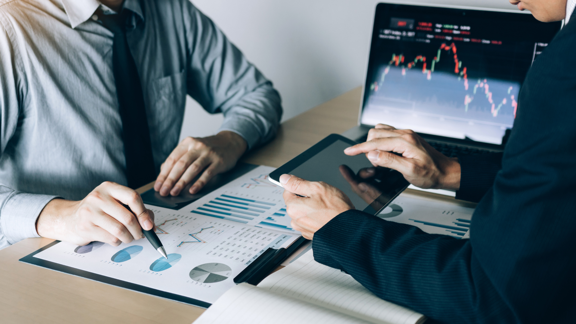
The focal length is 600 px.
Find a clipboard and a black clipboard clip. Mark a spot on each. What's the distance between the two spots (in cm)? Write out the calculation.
Clipboard: pixel (244, 275), depth ≈ 56.3 cm
Black clipboard clip: pixel (267, 263), depth ≈ 58.1 cm
Gap across the image ≈ 2.3 cm
Depth gap = 58.1 - 56.3 = 1.8 cm
Distance = sqrt(gap across the image^2 + depth gap^2) = sqrt(2.3^2 + 1.8^2) = 2.9 cm
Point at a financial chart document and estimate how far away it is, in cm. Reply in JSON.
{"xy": [196, 242], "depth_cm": 62.5}
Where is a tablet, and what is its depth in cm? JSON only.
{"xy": [345, 174], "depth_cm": 69.2}
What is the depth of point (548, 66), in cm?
45.6
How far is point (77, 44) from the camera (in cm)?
81.3
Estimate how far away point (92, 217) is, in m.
0.612
